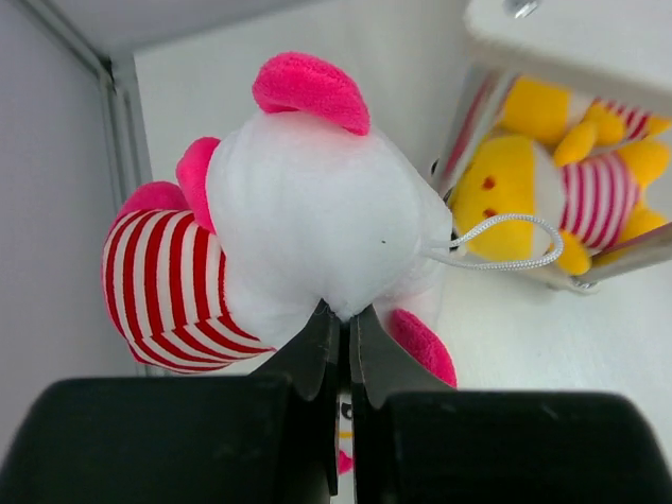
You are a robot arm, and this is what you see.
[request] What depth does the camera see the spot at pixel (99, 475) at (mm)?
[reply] 30 millimeters
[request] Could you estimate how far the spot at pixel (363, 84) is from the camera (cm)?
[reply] 54.5 centimeters
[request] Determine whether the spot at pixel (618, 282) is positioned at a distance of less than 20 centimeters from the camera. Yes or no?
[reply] No
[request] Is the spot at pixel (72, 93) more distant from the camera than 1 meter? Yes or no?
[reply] No
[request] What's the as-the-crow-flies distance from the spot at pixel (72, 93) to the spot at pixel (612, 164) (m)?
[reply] 0.636 meters
